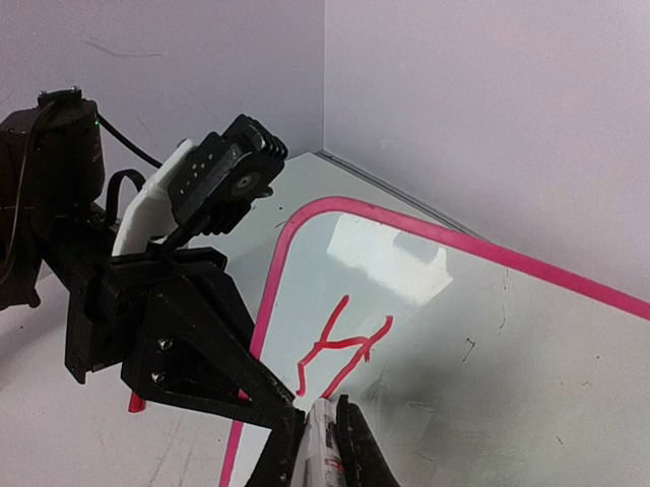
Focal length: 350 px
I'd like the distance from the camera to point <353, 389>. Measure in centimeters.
The depth is 13.2 centimeters.
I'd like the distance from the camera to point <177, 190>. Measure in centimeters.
The depth is 14.3 centimeters.
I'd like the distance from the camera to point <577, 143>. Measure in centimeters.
The depth is 34.3 centimeters.
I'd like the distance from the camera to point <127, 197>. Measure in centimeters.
The depth is 49.3 centimeters.
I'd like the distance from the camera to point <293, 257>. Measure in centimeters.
The depth is 14.0 centimeters.
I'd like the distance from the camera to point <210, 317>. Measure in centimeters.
The depth is 15.0 centimeters.
